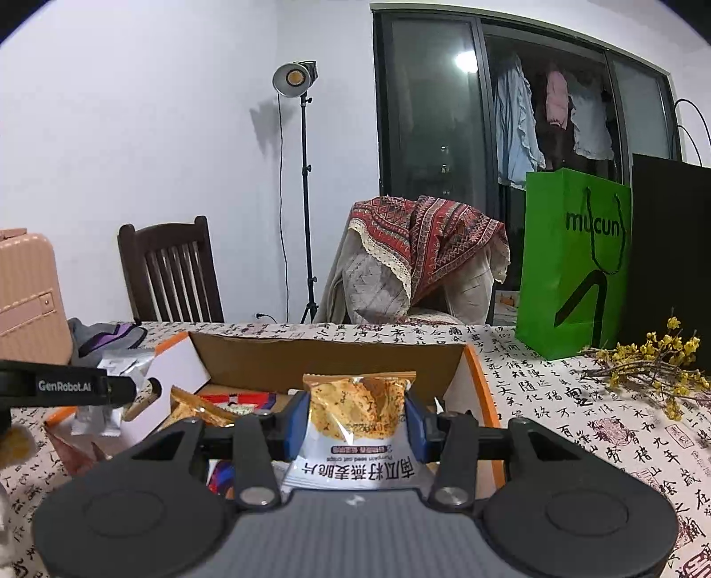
Q1. Estimate depth: the spot at (561, 113).
A1. 178.7 cm

Q2. Where along the depth axis is the spot at (247, 142), counting from the camera?
A2. 138.8 cm

Q3. How far is it from the spot at (462, 410) over to the spot at (561, 113)?
A3. 268.9 cm

Q4. How far is the spot at (525, 412) from the spot at (247, 142)?
A4. 161.7 cm

